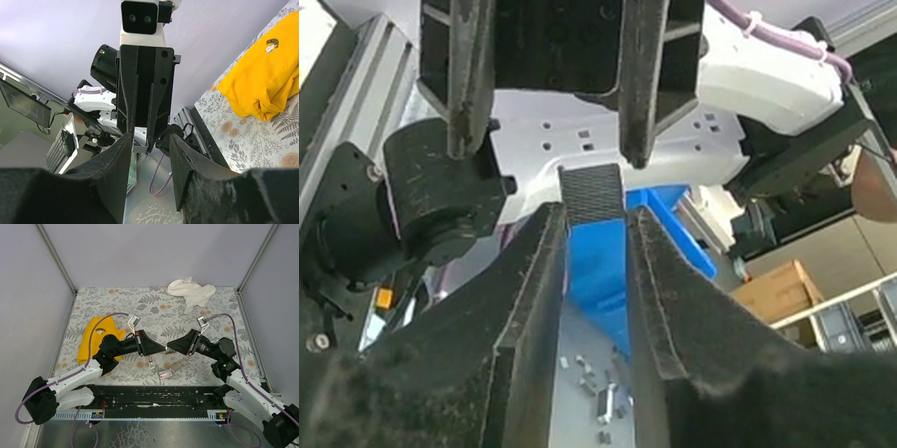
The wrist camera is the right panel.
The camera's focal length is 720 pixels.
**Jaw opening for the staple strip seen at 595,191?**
1.3 cm.

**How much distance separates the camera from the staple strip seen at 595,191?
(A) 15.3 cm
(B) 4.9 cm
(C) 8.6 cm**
A

